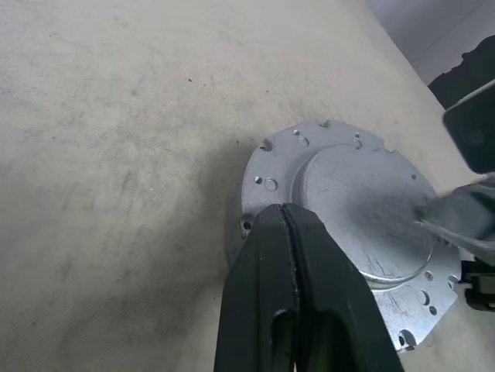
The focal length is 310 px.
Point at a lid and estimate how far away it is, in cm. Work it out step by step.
Location: (348, 194)
Endpoints: (245, 170), (457, 279)
Apparent size = √((457 − 245)² + (279 − 170)²) = 238 px
Physical size ≈ 9.3 cm
Distance from the camera = focal length × physical size ÷ apparent size = 310 × 9.3 ÷ 238 = 12.1 cm
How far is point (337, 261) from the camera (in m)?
0.07
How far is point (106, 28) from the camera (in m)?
0.13
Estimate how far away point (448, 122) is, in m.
0.13
